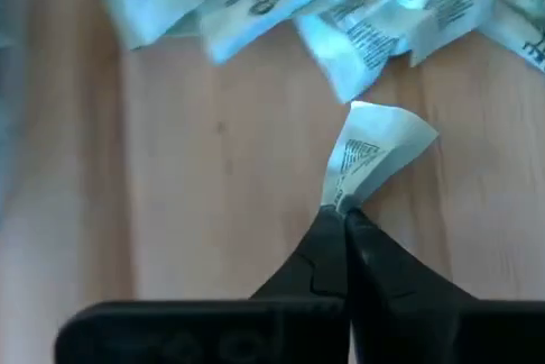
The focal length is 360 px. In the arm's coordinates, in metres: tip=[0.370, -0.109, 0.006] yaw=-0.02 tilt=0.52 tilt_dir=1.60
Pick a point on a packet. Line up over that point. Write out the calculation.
Packet: at (346, 188)
Where the gripper would land: (345, 229)
Error right in the picture ≈ 0.000 m
Error up in the picture ≈ 0.011 m
Picture right, in the arm's axes = (cos(yaw), sin(yaw)) = (cos(-0.02), sin(-0.02)) = (1.000, -0.020)
Picture up, in the arm's axes = (-sin(yaw), cos(yaw)) = (0.020, 1.000)
Move = error right × picture right + error up × picture up = 0.000 × (1.000, -0.020) + 0.011 × (0.020, 1.000) = (0.000, 0.011) m
Goal = tip + move = (0.370, -0.109) + (0.000, 0.011) = (0.370, -0.098) m
Distance to move = √(0.000² + 0.011²) = 0.011 m
Lined up before the move (within 0.02 m)? 0.011 < 0.02, so yes
